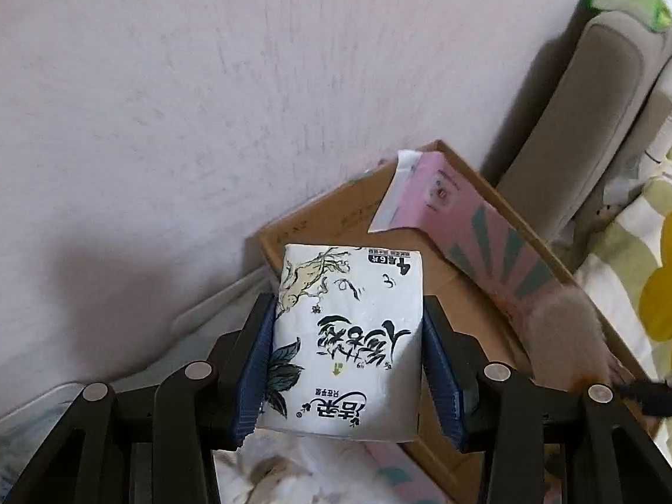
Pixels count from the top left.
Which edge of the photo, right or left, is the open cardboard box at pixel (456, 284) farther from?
Left
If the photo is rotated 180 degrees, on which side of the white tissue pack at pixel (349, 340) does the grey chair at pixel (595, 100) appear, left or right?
Left
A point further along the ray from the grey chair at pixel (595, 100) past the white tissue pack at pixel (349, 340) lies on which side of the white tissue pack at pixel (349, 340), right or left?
Left
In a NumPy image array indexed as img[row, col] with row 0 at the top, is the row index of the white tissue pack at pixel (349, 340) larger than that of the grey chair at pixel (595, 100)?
Yes
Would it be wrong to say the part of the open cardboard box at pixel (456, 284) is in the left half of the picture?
Yes
